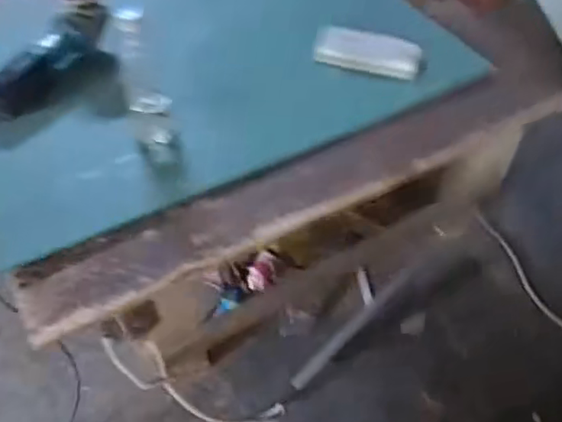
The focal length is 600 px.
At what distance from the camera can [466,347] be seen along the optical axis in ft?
5.00

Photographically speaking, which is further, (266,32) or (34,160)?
(266,32)

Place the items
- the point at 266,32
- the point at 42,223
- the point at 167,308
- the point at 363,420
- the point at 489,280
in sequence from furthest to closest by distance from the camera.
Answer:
the point at 489,280, the point at 363,420, the point at 167,308, the point at 266,32, the point at 42,223

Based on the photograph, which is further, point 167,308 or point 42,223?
point 167,308

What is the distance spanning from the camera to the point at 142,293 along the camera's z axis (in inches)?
28.07

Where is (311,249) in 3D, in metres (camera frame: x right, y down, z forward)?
(0.080, 0.102, 1.584)

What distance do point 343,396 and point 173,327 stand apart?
471mm

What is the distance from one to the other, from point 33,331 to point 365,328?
1022 millimetres

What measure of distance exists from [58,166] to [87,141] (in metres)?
0.05

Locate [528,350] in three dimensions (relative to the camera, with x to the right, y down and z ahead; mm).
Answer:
(610, 344, 1484)

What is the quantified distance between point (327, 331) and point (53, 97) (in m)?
0.93

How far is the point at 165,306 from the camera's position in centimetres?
124.5

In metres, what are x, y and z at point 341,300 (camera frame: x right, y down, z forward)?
(0.159, 0.233, 1.575)

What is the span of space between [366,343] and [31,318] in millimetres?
1010

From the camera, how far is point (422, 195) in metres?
1.60

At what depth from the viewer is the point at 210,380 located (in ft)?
4.65

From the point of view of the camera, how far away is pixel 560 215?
176.7cm

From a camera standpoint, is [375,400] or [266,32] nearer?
[266,32]

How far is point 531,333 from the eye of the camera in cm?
150.3

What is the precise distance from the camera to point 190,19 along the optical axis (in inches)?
37.24

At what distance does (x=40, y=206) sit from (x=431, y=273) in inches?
43.75

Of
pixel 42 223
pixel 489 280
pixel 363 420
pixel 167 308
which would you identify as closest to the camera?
pixel 42 223

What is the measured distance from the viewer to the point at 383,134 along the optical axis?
0.86m
